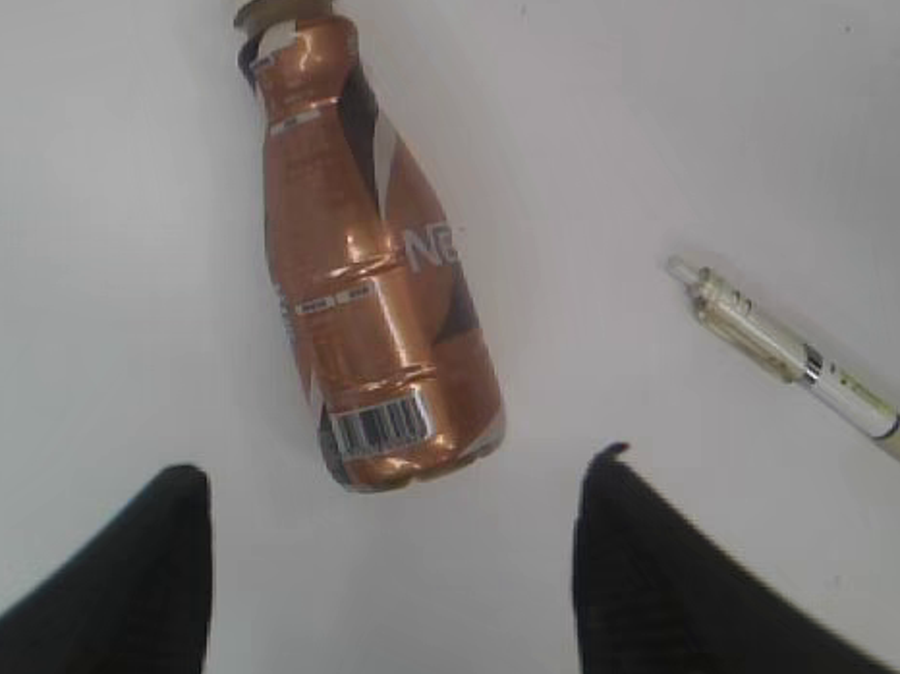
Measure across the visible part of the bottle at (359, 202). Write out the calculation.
Real size ≈ 5.0 cm
Edges: (265, 232), (427, 181)
Apparent size = √((427 − 265)² + (232 − 181)²) = 170 px
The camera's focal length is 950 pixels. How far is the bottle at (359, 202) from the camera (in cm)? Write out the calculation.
Depth = focal length × real size / apparent size = 950 × 5.0 / 170 = 27.9 cm
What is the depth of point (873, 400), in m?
0.326
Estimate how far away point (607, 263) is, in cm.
32.7
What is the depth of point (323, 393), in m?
0.272
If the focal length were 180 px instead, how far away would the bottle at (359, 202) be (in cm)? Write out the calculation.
Depth = focal length × real size / apparent size = 180 × 5.0 / 170 = 5.3 cm
